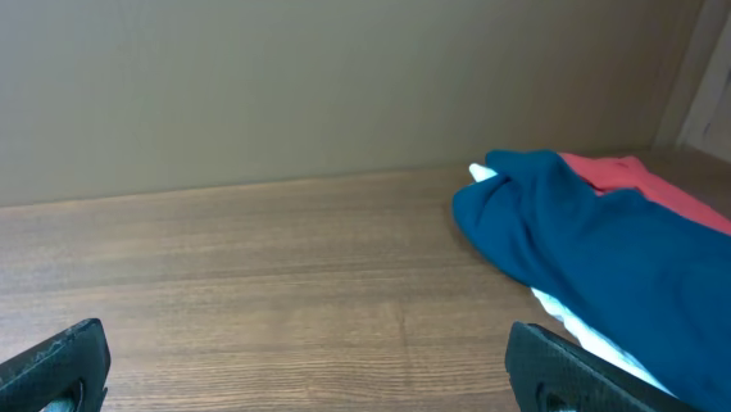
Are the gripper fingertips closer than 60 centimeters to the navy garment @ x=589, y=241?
yes
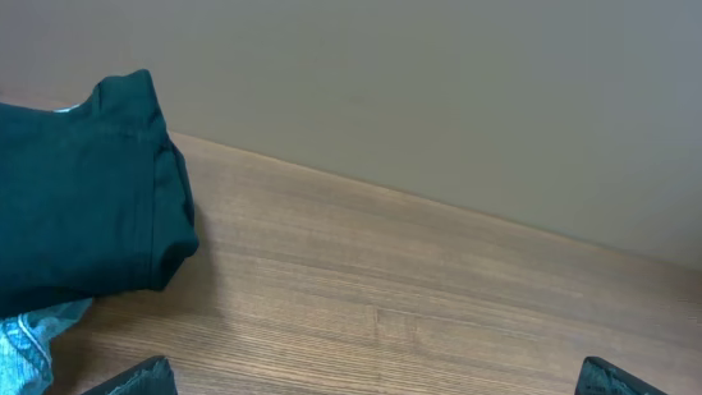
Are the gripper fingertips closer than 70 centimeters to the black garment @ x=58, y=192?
yes
